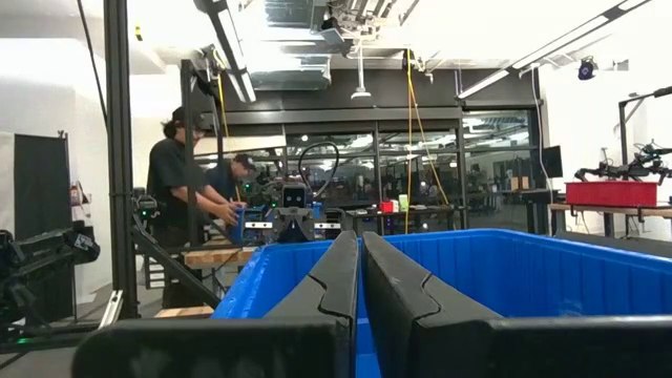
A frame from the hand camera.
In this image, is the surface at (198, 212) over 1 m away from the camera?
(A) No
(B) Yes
B
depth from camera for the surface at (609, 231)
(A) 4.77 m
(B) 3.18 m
B
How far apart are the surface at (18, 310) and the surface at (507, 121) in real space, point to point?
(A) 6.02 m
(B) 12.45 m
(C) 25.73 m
A
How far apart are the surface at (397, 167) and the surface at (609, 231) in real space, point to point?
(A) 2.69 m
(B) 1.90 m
A
